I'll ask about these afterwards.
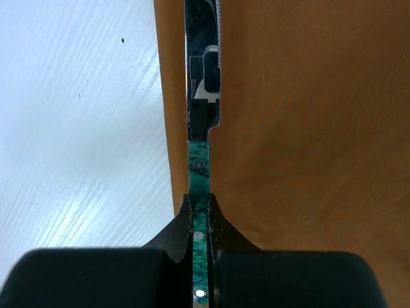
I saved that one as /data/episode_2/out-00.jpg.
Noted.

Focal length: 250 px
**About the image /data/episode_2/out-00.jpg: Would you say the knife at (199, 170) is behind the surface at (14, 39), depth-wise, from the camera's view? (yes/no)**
no

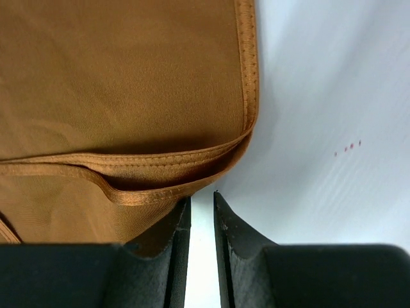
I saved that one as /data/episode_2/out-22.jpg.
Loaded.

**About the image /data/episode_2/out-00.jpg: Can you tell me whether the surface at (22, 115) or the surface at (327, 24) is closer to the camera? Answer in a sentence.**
The surface at (327, 24) is closer.

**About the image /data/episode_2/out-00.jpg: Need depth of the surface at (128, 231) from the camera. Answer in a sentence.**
Its depth is about 0.209 metres.

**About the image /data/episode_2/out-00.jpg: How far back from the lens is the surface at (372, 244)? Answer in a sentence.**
It's 0.174 metres away.

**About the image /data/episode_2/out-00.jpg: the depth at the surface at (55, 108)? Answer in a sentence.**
It's roughly 0.184 metres from the lens.

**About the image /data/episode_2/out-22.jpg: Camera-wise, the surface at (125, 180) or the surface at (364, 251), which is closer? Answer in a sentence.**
That's the surface at (364, 251).

